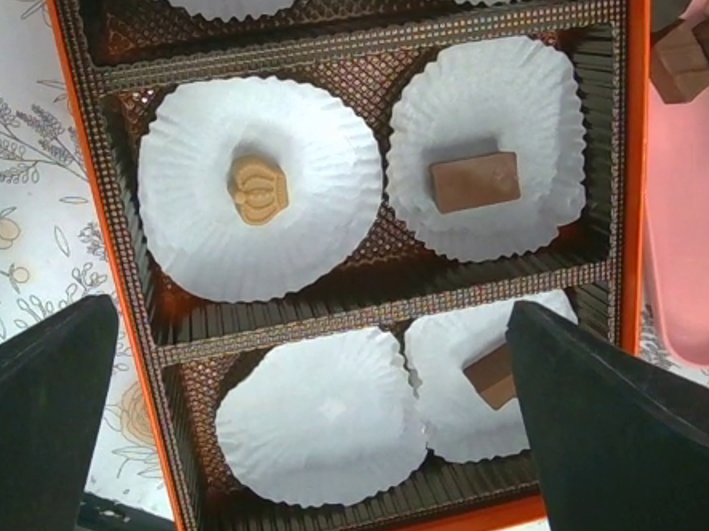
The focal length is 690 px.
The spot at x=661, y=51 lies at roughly 29 centimetres from the camera.
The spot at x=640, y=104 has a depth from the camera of 25 centimetres.
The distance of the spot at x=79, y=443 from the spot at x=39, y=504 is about 2 centimetres.
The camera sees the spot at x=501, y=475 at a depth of 33 centimetres.
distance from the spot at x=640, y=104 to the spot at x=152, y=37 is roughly 18 centimetres
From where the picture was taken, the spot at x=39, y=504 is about 11 centimetres away.
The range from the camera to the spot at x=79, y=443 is 13 centimetres.
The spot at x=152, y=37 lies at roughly 25 centimetres from the camera.
